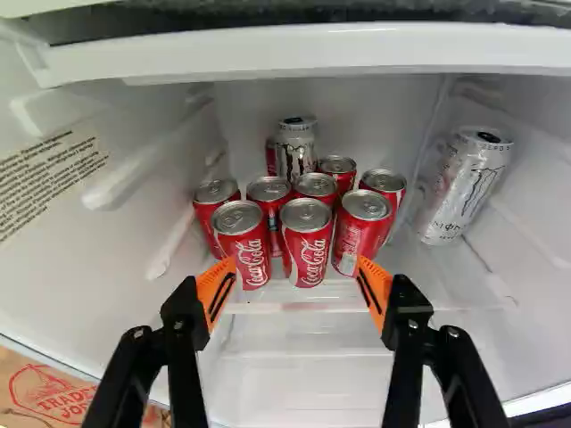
[request] Please tell me the depth of the silver can at (475,160) as seen from the camera.
[reply] 0.228 meters
[request] What would a ruler say the silver can at (475,160) is, lengthwise?
[reply] 0.155 meters
